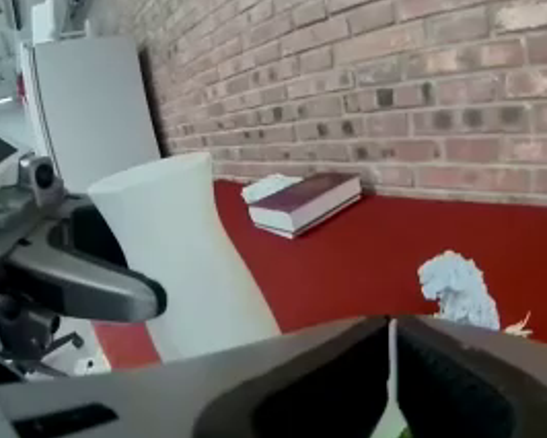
For this image, determine the depth of the spot at pixel (x=260, y=204). Answer in centimeters. Answer: Approx. 68.8 cm.
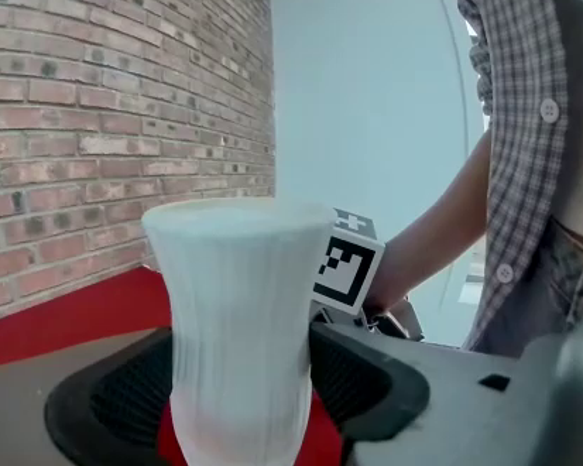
For this image, determine the depth of the vase @ (x=236, y=348). Answer in centimeters. Answer: Approx. 7.1 cm.
